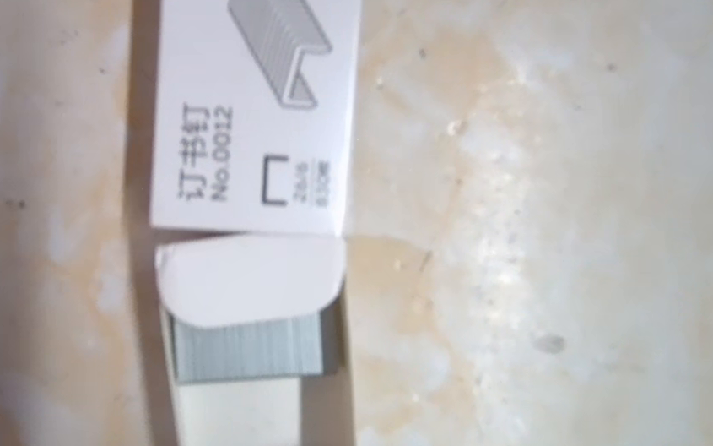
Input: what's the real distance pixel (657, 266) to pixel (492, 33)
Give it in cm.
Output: 4.9 centimetres
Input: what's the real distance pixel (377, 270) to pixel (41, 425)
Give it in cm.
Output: 6.3 centimetres
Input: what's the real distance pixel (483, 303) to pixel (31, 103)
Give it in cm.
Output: 8.6 centimetres
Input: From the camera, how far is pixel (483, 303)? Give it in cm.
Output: 10.6 centimetres
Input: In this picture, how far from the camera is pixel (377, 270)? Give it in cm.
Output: 10.3 centimetres
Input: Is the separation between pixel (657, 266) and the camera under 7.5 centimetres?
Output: No
